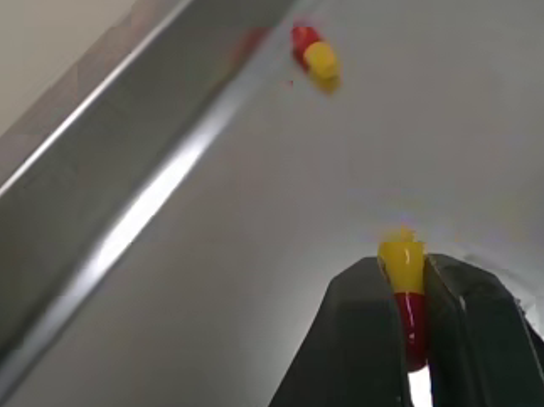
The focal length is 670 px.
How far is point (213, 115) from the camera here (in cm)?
19.6

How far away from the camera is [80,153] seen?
0.557 feet

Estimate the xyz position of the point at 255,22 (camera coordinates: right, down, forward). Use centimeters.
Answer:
(-0.5, -5.6, 20.6)

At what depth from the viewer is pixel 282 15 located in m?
0.214

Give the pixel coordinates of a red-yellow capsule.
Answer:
(401, 295)

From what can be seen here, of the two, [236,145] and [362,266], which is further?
[236,145]

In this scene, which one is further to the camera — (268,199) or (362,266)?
(268,199)

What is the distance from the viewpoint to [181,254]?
174 millimetres

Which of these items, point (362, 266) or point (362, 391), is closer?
point (362, 391)

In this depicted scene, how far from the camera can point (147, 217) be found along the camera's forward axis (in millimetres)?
181

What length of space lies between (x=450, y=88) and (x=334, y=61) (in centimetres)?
3.6

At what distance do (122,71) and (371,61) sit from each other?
75 millimetres

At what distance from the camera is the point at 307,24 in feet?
0.704

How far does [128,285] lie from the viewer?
0.171m

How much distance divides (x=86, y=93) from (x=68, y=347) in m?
0.063

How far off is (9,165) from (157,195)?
3.8 cm

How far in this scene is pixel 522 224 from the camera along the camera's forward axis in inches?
6.54

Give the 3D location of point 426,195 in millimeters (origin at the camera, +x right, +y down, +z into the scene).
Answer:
(42, -2, 175)
